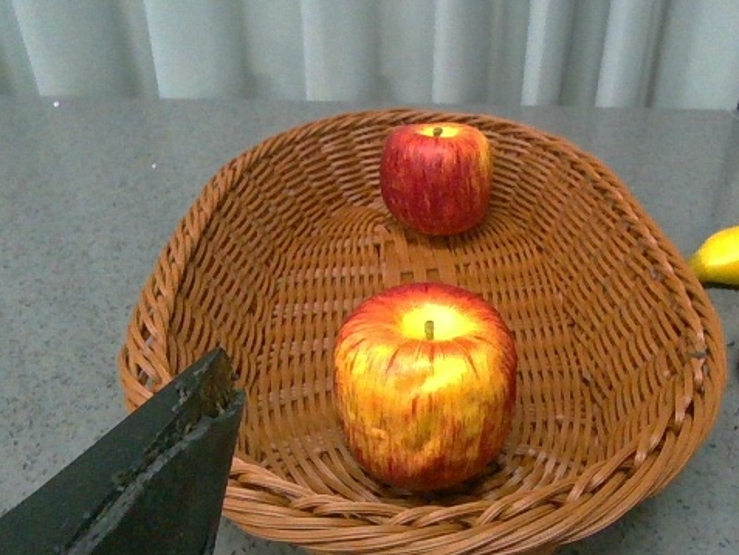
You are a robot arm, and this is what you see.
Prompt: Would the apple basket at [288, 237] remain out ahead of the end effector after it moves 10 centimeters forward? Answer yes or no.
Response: Yes.

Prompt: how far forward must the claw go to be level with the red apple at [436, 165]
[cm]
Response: The approach depth from the fingertips to the red apple at [436, 165] is about 25.1 centimeters.

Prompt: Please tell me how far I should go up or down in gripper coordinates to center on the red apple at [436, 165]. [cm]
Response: The up/down move of the end effector in its own frame that lines it up with the red apple at [436, 165] is 7.8 centimeters down.

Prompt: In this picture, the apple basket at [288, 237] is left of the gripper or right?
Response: Relative to my fingers, the apple basket at [288, 237] is on my left.

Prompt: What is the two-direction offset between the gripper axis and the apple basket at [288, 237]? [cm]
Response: The alignment correction needed for the apple basket at [288, 237] in the gripper's frame is 9.4 centimeters to the left and 13.2 centimeters down.

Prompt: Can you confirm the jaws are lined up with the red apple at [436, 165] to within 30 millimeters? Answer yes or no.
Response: No.

